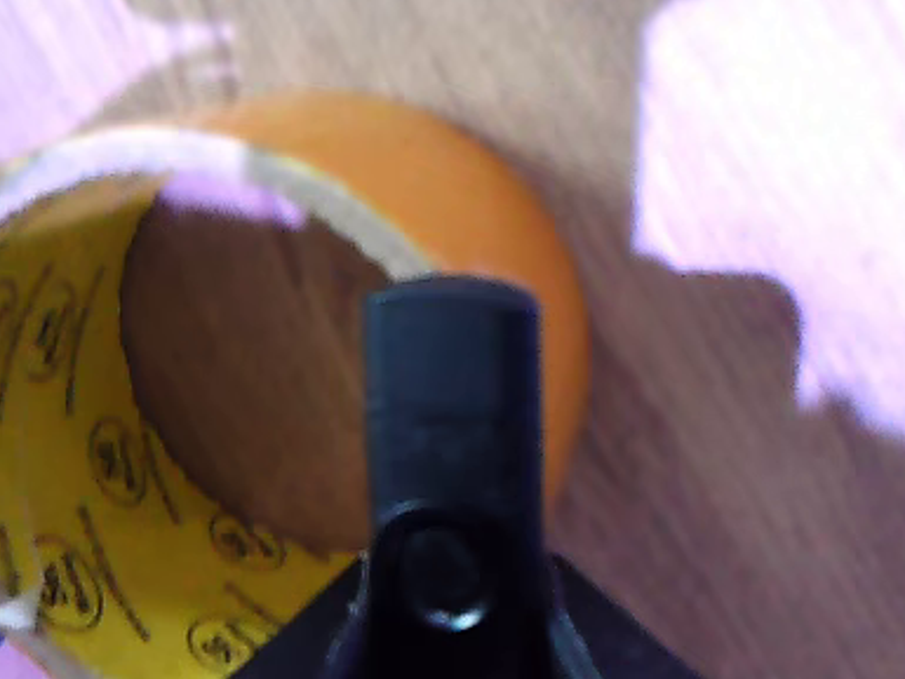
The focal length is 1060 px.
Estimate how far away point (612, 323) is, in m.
0.16
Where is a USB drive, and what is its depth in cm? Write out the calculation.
Position in the image: (452, 569)
Edges: (371, 572), (544, 569)
Size in pixels = sqrt((544 - 371)^2 + (572 - 569)^2) = 173 px
Actual size: about 1.9 cm
Distance from the camera = focal length * actual size / size in pixels = 1060 * 1.9 / 173 = 11.6 cm
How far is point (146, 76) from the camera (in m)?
0.17
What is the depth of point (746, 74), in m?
0.14
